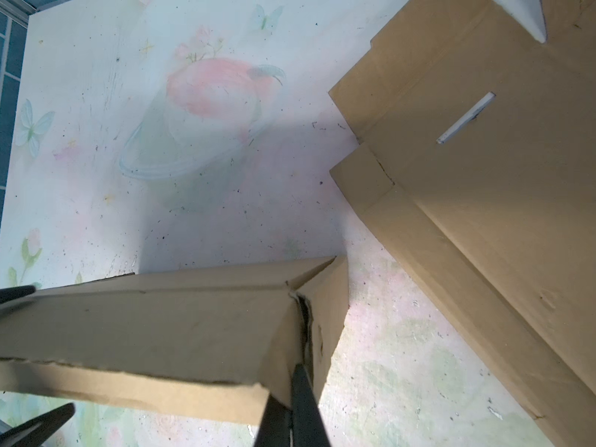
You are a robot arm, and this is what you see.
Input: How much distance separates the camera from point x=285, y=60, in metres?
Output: Depth: 0.307 metres.
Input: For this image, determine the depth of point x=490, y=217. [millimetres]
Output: The camera is 227 millimetres from point x=490, y=217.
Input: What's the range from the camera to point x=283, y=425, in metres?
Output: Point x=283, y=425 sits about 0.065 metres away.
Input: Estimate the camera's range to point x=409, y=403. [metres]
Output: Depth: 0.230 metres.
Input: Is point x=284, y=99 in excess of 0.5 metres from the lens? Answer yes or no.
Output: No.
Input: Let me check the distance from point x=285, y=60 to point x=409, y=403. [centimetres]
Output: approx 36.4 centimetres
